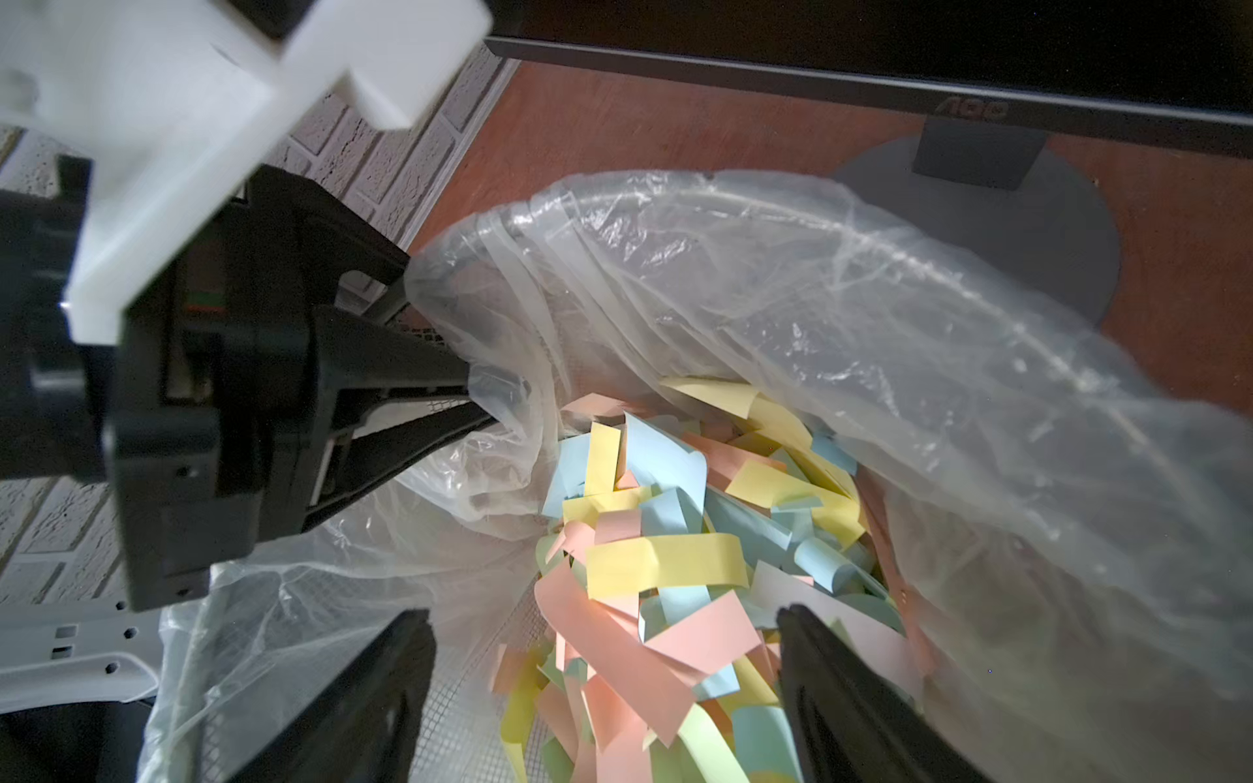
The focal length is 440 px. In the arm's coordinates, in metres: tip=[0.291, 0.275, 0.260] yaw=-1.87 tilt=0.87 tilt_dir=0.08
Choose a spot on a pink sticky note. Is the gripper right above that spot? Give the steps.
Pink sticky note: pixel (633, 670)
Going straight down, the gripper lands at: (694, 598)
Offset right in the image ≈ -0.019 m
Offset up in the image ≈ -0.022 m
Image right, in the arm's axes = (cos(yaw), sin(yaw)) = (cos(-1.87), sin(-1.87)) = (-0.295, -0.956)
Image up, in the arm's axes = (-sin(yaw), cos(yaw)) = (0.956, -0.295)
Move = offset right * image right + offset up * image up = -0.019 * (-0.295, -0.956) + (-0.022) * (0.956, -0.295) = (-0.015, 0.025) m
Target = tip + move = (0.291, 0.275) + (-0.015, 0.025) = (0.276, 0.300) m
Length of the move = sqrt((-0.015)^2 + 0.025^2) = 0.029 m
Lined up (within 0.02 m)? 0.029 >= 0.02, so no
